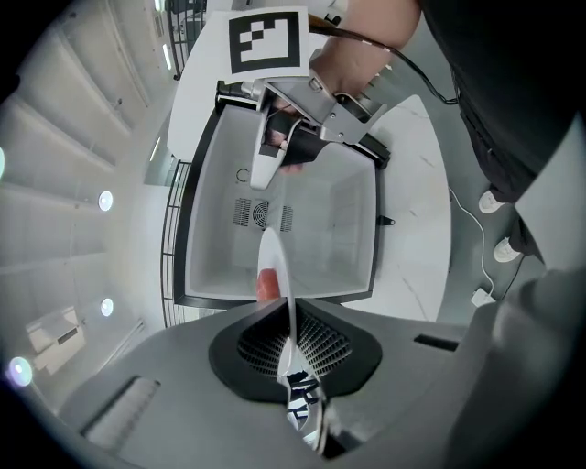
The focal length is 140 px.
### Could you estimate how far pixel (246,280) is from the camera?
The camera is 29.2 centimeters from pixel (246,280).

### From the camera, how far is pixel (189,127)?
218.1 centimeters, roughly.

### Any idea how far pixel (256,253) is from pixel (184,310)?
That's roughly 465.5 centimeters.

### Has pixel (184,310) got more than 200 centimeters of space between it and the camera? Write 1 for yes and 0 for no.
1

